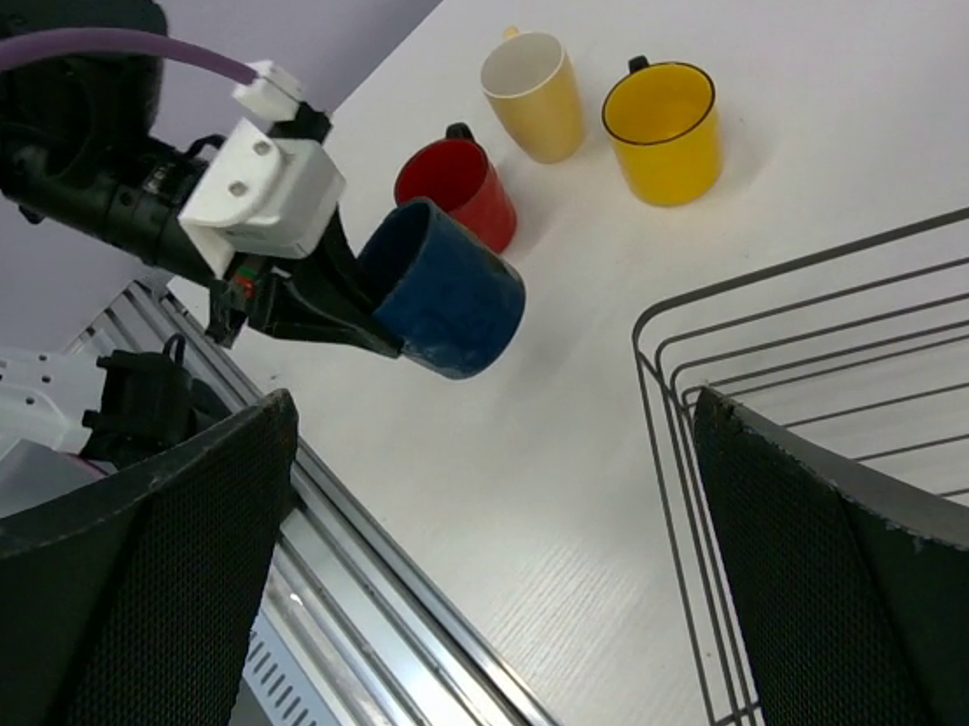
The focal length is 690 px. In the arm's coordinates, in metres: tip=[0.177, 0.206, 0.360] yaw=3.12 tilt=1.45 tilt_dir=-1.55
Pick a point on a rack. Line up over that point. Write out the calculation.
Rack: at (901, 347)
Spot straight below the gripper: (700, 625)
Error right in the picture: about 0.162 m
Error up in the picture: about 0.162 m
Picture right, in the arm's axes = (cos(yaw), sin(yaw)) = (cos(3.12), sin(3.12)) = (-1.000, 0.022)
Picture up, in the arm's axes = (-sin(yaw), cos(yaw)) = (-0.022, -1.000)
Move = error right * picture right + error up * picture up = 0.162 * (-1.000, 0.022) + 0.162 * (-0.022, -1.000) = (-0.166, -0.158) m
Goal = tip + move = (0.177, 0.206) + (-0.166, -0.158) = (0.011, 0.048) m
Distance to move = sqrt((-0.166)^2 + (-0.158)^2) = 0.229 m
Lined up already (within 0.02 m)? 0.229 >= 0.02, so no
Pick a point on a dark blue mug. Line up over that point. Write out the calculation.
Dark blue mug: at (452, 298)
Spot straight below the gripper: (700, 625)
Error right in the picture: about -0.089 m
Error up in the picture: about 0.152 m
Picture right, in the arm's axes = (cos(yaw), sin(yaw)) = (cos(3.12), sin(3.12)) = (-1.000, 0.022)
Picture up, in the arm's axes = (-sin(yaw), cos(yaw)) = (-0.022, -1.000)
Move = error right * picture right + error up * picture up = -0.089 * (-1.000, 0.022) + 0.152 * (-0.022, -1.000) = (0.086, -0.154) m
Goal = tip + move = (0.177, 0.206) + (0.086, -0.154) = (0.263, 0.052) m
Distance to move = sqrt(0.086^2 + (-0.154)^2) = 0.176 m
Lined up already (within 0.02 m)? 0.176 >= 0.02, so no
